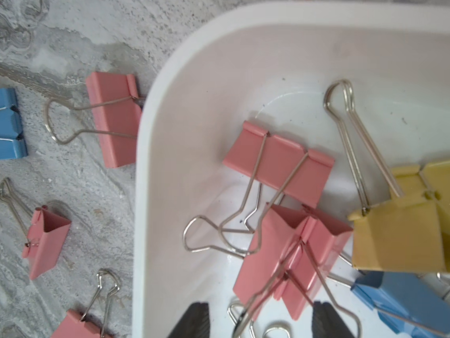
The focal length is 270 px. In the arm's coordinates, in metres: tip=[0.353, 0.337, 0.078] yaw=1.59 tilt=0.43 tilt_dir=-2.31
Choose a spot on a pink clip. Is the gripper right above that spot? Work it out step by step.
Pink clip: at (292, 255)
Where the gripper would land: (286, 267)
Gap right in the picture ≈ 0.003 m
Gap up in the picture ≈ 0.005 m
Picture right, in the arm's axes = (cos(yaw), sin(yaw)) = (cos(1.59), sin(1.59)) = (-0.019, 1.000)
Picture up, in the arm's axes = (-sin(yaw), cos(yaw)) = (-1.000, -0.019)
Move = gap right * picture right + gap up * picture up = 0.003 * (-0.019, 1.000) + 0.005 * (-1.000, -0.019) = (-0.005, 0.003) m
Target = tip + move = (0.353, 0.337) + (-0.005, 0.003) = (0.348, 0.340) m
Length of the move = sqrt((-0.005)^2 + 0.003^2) = 0.006 m
Lined up (within 0.02 m)? 0.006 < 0.02, so yes
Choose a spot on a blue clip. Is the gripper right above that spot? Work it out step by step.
Blue clip: at (412, 309)
Where the gripper would land: (286, 267)
Gap right in the picture ≈ 0.057 m
Gap up in the picture ≈ -0.016 m
Picture right, in the arm's axes = (cos(yaw), sin(yaw)) = (cos(1.59), sin(1.59)) = (-0.019, 1.000)
Picture up, in the arm's axes = (-sin(yaw), cos(yaw)) = (-1.000, -0.019)
Move = gap right * picture right + gap up * picture up = 0.057 * (-0.019, 1.000) + (-0.016) * (-1.000, -0.019) = (0.015, 0.057) m
Target = tip + move = (0.353, 0.337) + (0.015, 0.057) = (0.368, 0.394) m
Length of the move = sqrt(0.015^2 + 0.057^2) = 0.059 m
Lined up (within 0.02 m)? 0.059 >= 0.02, so no
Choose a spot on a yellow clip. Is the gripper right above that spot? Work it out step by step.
Yellow clip: at (404, 234)
Where the gripper would land: (286, 267)
Gap right in the picture ≈ 0.047 m
Gap up in the picture ≈ 0.024 m
Picture right, in the arm's axes = (cos(yaw), sin(yaw)) = (cos(1.59), sin(1.59)) = (-0.019, 1.000)
Picture up, in the arm's axes = (-sin(yaw), cos(yaw)) = (-1.000, -0.019)
Move = gap right * picture right + gap up * picture up = 0.047 * (-0.019, 1.000) + 0.024 * (-1.000, -0.019) = (-0.025, 0.047) m
Target = tip + move = (0.353, 0.337) + (-0.025, 0.047) = (0.328, 0.384) m
Length of the move = sqrt((-0.025)^2 + 0.047^2) = 0.053 m
Lined up (within 0.02 m)? 0.053 >= 0.02, so no
